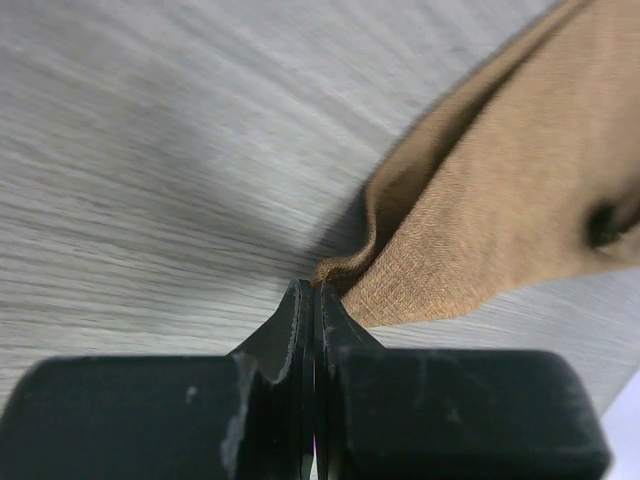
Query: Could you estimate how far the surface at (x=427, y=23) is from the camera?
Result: Roughly 142 millimetres
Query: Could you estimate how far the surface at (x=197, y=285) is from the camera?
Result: Roughly 140 millimetres
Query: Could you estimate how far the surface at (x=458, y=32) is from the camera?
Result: Roughly 151 millimetres
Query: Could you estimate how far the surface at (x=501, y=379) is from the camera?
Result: Roughly 33 millimetres
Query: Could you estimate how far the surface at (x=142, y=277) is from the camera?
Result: Roughly 128 millimetres
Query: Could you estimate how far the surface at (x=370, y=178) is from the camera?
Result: Roughly 161 millimetres
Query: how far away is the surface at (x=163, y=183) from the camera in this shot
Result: Roughly 118 millimetres
